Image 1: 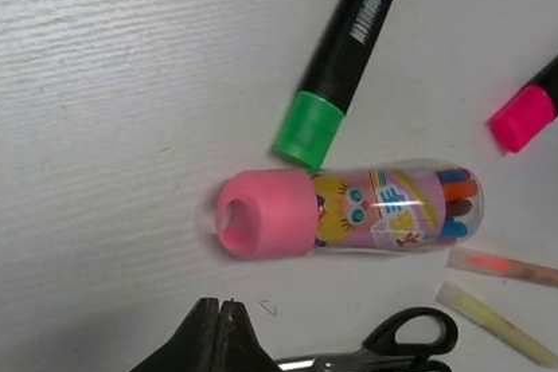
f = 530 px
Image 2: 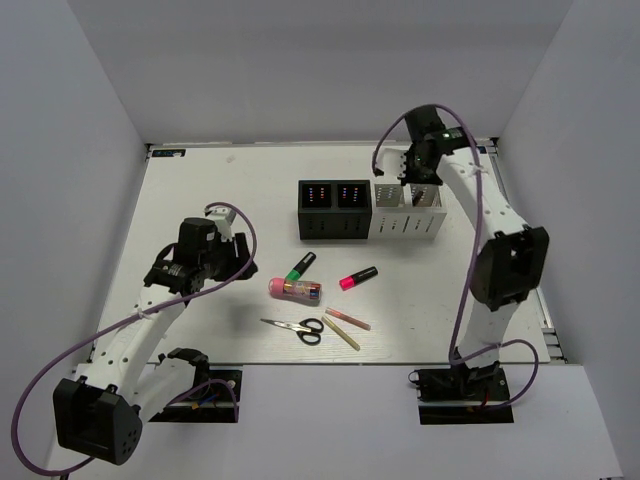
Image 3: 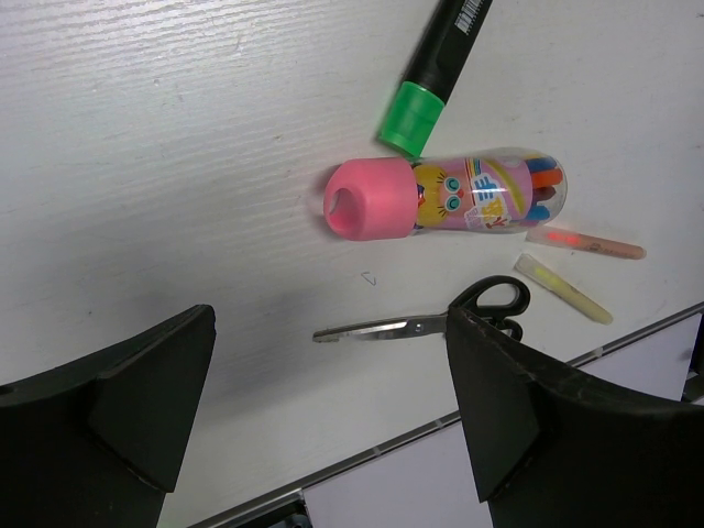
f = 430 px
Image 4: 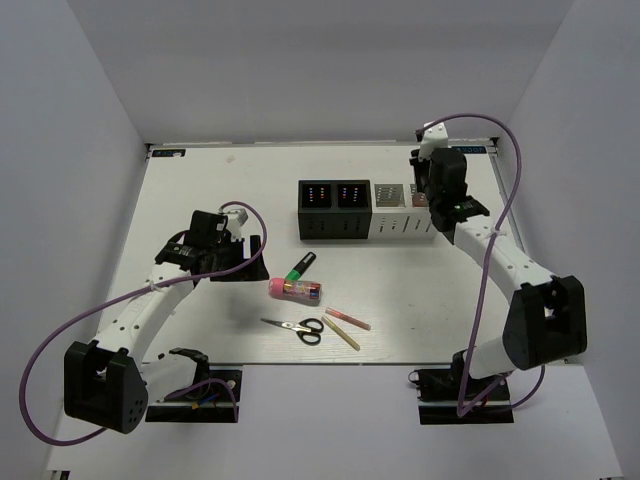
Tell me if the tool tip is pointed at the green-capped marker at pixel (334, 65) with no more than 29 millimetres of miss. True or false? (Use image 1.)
false
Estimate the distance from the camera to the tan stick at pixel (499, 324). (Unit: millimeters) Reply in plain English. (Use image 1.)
The tan stick at pixel (499, 324) is at a depth of 335 millimetres.
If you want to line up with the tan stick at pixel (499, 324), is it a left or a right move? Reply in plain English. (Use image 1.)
Horizontally, the tan stick at pixel (499, 324) is offset from the gripper to the right.
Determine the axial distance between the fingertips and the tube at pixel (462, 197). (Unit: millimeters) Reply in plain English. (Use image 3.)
The approach depth from the fingertips to the tube at pixel (462, 197) is about 87 millimetres.
